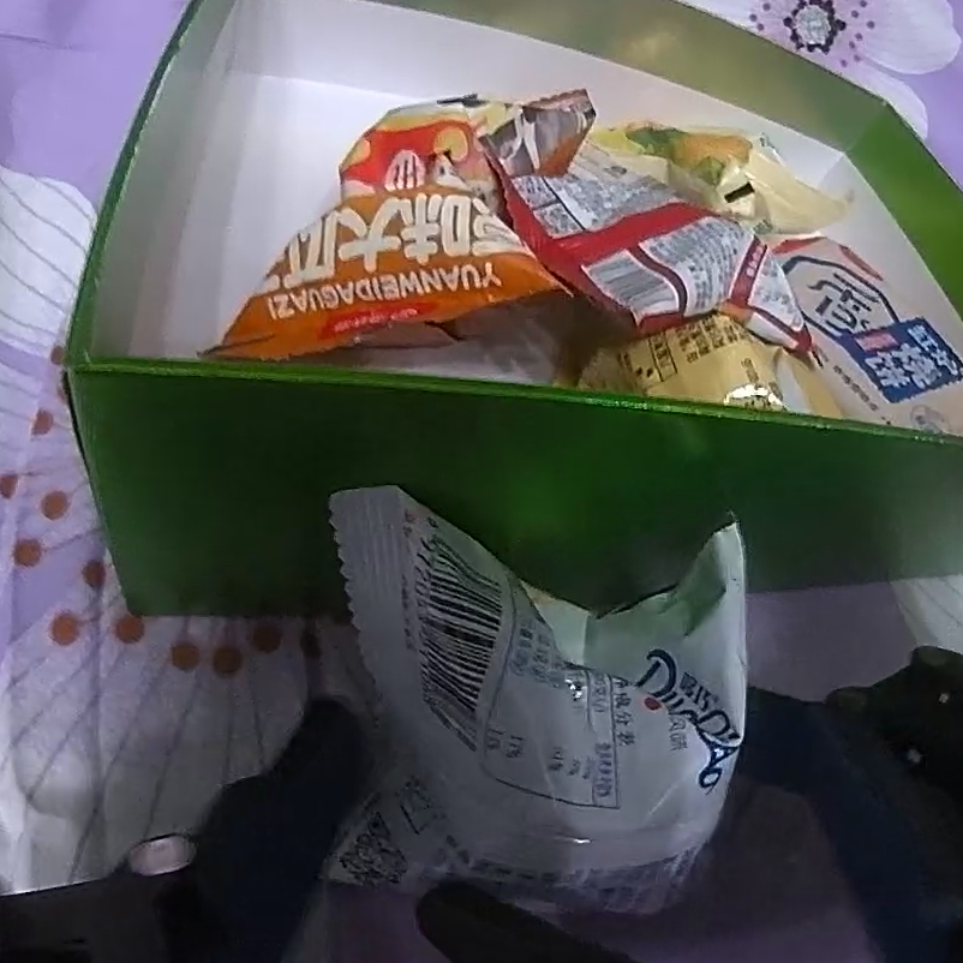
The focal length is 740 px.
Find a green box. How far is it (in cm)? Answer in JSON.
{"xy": [322, 18], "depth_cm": 19.4}
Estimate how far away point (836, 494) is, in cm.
13.5
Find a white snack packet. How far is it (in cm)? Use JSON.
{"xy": [562, 749], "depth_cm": 9.4}
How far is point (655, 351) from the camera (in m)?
0.147
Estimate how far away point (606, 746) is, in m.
0.096
